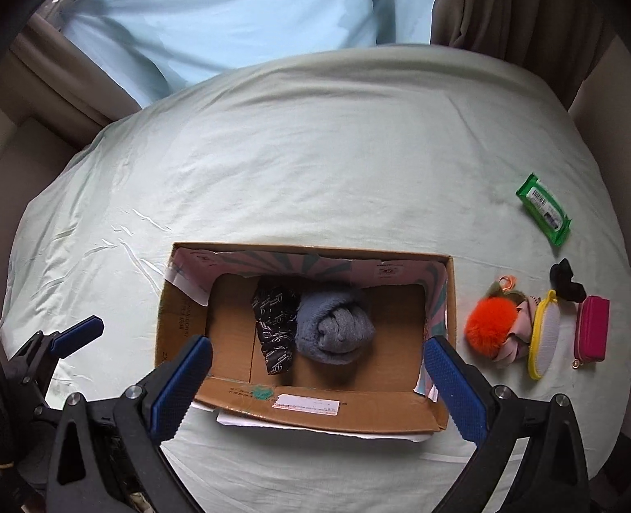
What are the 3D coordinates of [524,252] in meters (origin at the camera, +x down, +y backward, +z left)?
(-0.009, -0.267, -0.301)

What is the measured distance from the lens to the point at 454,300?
19.2cm

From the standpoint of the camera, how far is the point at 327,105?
41.0 cm

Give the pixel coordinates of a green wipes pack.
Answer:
(545,210)

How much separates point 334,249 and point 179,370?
0.563 feet

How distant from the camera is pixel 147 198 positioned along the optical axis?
43.3 cm

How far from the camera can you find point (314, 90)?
0.42 meters

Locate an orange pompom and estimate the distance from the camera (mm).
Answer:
(493,320), 216 mm

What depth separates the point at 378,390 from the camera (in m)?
0.26

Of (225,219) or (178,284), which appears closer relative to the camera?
(178,284)

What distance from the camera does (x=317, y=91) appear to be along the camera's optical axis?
1.378ft

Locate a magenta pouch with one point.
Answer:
[592, 329]

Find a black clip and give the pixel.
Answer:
[565, 280]

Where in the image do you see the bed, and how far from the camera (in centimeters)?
(316, 150), 38.0 centimeters

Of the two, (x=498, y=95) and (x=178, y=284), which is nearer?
(x=178, y=284)

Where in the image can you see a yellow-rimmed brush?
(545, 335)

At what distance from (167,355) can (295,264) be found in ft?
0.61

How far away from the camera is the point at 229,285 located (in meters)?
0.33

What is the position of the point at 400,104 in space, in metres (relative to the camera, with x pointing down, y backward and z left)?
(-0.281, -0.381, -0.155)

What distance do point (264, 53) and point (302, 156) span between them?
0.60m

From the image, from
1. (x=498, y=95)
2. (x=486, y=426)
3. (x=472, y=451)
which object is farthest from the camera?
(x=498, y=95)

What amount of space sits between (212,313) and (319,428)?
217 mm

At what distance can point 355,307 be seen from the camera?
0.864 feet
